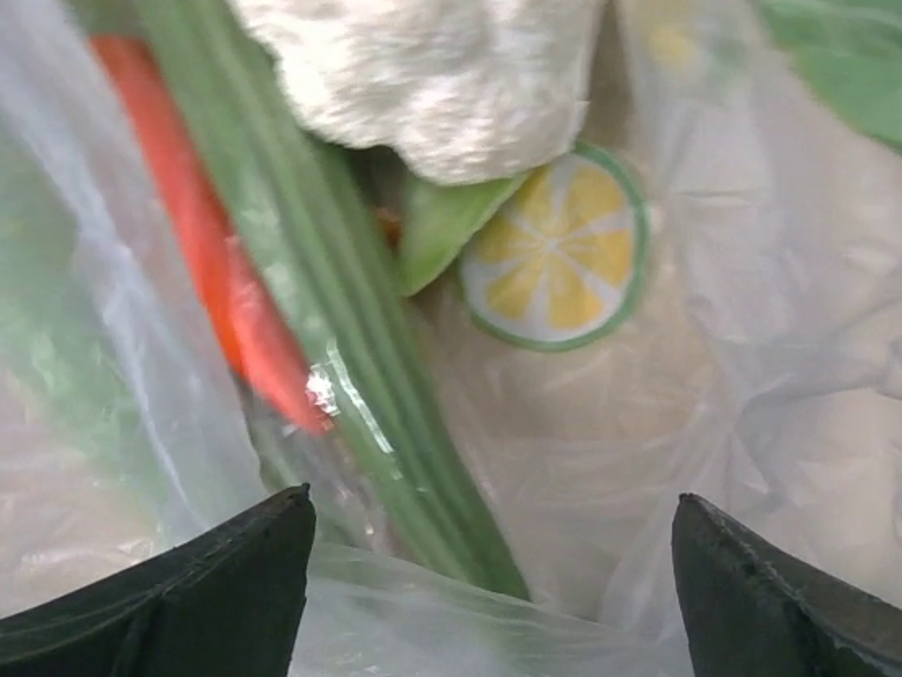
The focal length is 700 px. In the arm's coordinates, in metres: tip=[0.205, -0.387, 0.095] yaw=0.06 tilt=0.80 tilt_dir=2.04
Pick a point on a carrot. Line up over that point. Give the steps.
Carrot: at (221, 287)
Going straight down, the gripper lands at: (601, 438)
Error right in the image ≈ -0.100 m
Error up in the image ≈ 0.047 m
Image right, in the arm's axes = (cos(yaw), sin(yaw)) = (cos(0.06), sin(0.06)) = (0.998, 0.060)
Image up, in the arm's axes = (-sin(yaw), cos(yaw)) = (-0.060, 0.998)
Move = error right · image right + error up · image up = -0.100 · (0.998, 0.060) + 0.047 · (-0.060, 0.998) = (-0.103, 0.041) m
New position = tip + move = (0.205, -0.387) + (-0.103, 0.041) = (0.102, -0.346) m
Length of the move = √((-0.103)² + 0.041²) = 0.111 m
Lined up already (within 0.02 m)? 0.111 ≥ 0.02, so no
